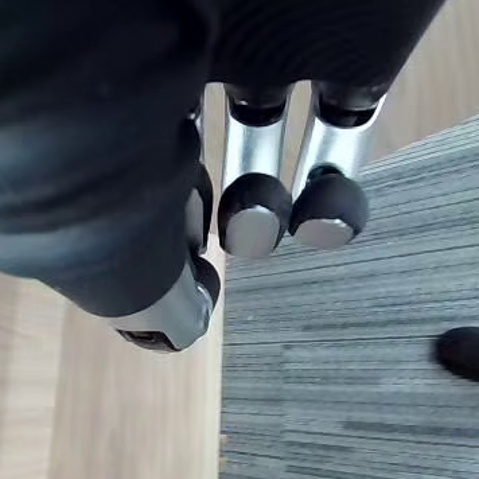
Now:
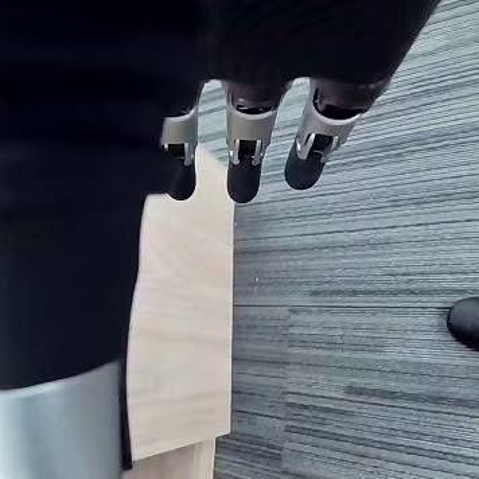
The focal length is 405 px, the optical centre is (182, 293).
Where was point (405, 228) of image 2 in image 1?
[390, 259]
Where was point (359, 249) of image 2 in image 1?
[346, 282]
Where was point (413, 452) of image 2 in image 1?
out of view
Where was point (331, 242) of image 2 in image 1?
[319, 277]
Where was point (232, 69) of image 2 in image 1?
on the gripper
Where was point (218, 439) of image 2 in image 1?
out of view
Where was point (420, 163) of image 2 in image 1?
[397, 197]
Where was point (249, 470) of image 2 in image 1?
out of view
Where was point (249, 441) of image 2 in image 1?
out of view
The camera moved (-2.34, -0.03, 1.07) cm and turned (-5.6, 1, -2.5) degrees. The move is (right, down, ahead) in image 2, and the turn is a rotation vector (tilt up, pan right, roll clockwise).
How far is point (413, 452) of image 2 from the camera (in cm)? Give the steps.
Same point in image 1: out of view, so can't triangulate
Depth by eye ≈ 53.2 cm
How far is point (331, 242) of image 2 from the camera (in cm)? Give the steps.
Same point in image 1: (319, 277)
Lens distortion: small
Corrected for the turn = (319, 277) rotated by (5.6, -1, 2.5) degrees = (314, 243)
Disparity in x = 314 - 331 = -17 px
Pixels from centre = 314 - 182 = 132 px
Depth = (focal length * move right - pixels from centre * move ahead) / disparity = (405 * (-2.34) - 132 * 1.07) / (-17) = (-947.7 - 141.24) / (-17) = -1088.94 / (-17) = 64.1 cm
